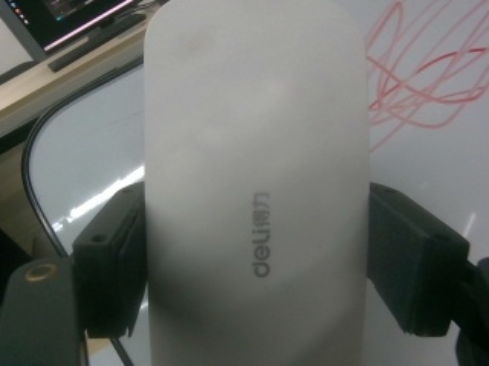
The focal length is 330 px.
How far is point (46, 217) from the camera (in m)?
0.141
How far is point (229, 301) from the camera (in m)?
0.090
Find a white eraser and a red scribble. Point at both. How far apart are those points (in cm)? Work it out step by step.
White eraser: pixel (254, 183), depth ≈ 8.9 cm
Red scribble: pixel (451, 69), depth ≈ 15.0 cm
Gap across the image ≈ 10.9 cm
Depth gap = 15.0 - 8.9 = 6.1 cm
Distance = √(gap across the image² + depth gap²) = √(10.9² + 6.1²) = 12.5 cm
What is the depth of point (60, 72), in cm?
122.7
